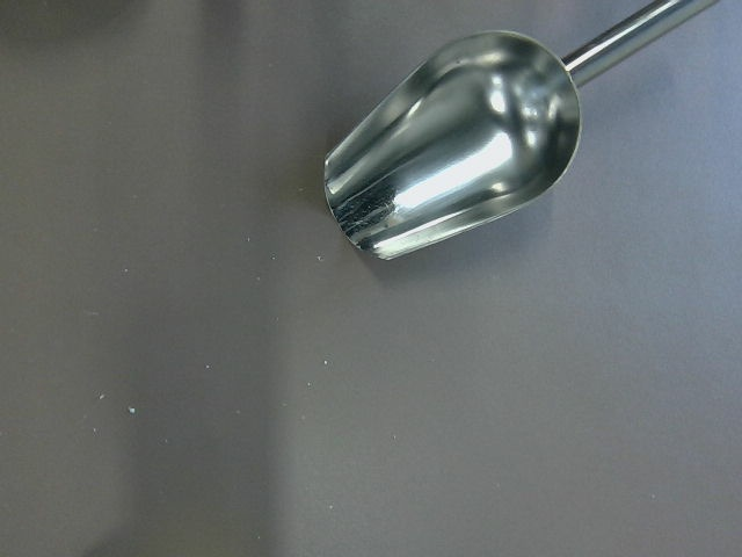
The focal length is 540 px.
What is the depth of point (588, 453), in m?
0.329
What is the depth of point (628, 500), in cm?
32.9
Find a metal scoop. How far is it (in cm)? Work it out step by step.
Pixel: (458, 146)
Opposite edges: (461, 39), (569, 161)
Apparent size = √((569 − 461)² + (161 − 39)²) = 163 px
Physical size ≈ 8.9 cm
Distance from the camera = focal length × physical size ÷ apparent size = 540 × 8.9 ÷ 163 = 29.5 cm
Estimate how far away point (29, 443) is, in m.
0.316
